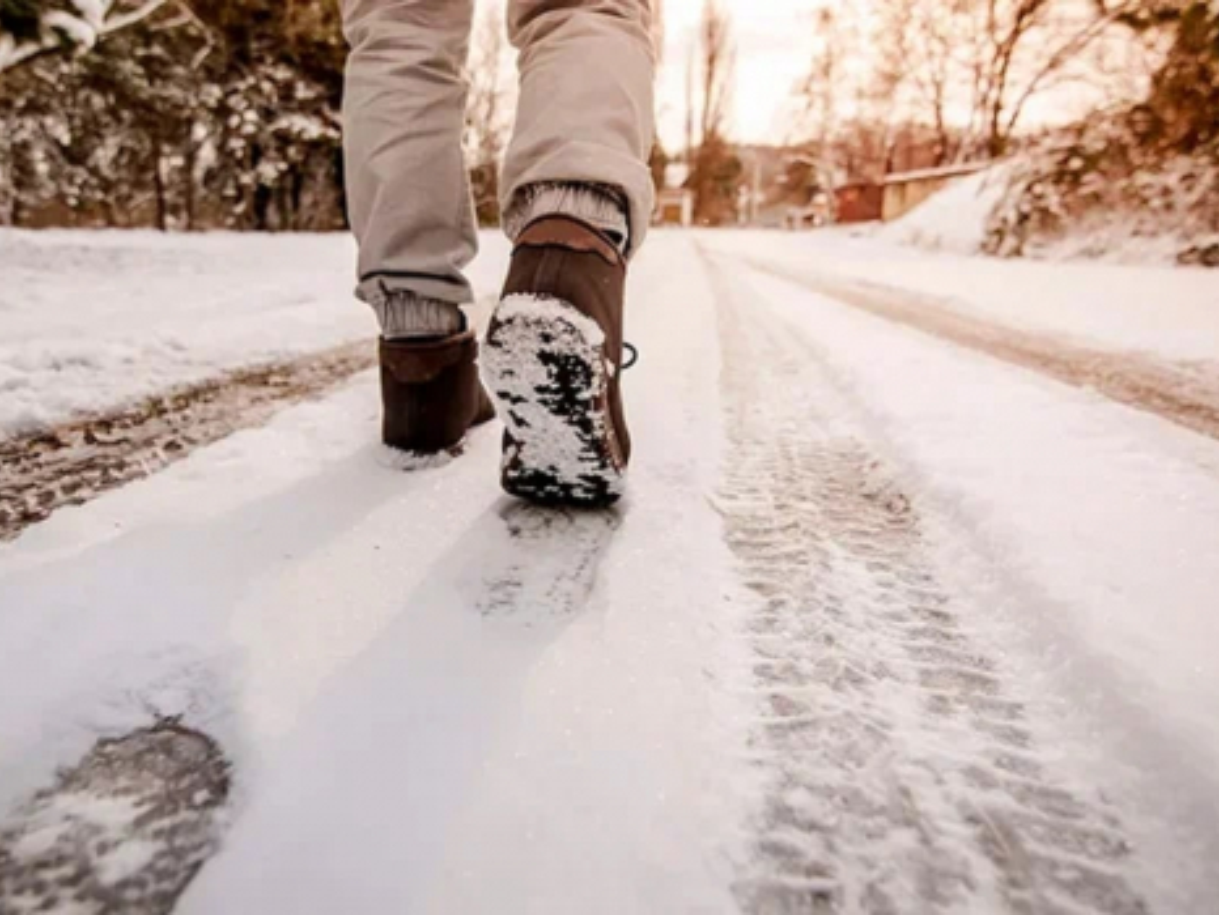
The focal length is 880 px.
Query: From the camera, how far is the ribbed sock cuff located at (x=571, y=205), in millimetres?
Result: approx. 812 mm
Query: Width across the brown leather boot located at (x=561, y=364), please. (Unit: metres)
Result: approx. 0.121 m
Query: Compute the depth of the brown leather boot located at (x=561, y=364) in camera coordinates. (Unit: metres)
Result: approx. 0.750 m
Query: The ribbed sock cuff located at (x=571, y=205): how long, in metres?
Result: approx. 0.110 m
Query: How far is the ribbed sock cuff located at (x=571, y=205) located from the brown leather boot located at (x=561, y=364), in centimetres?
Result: approx. 16.7 cm
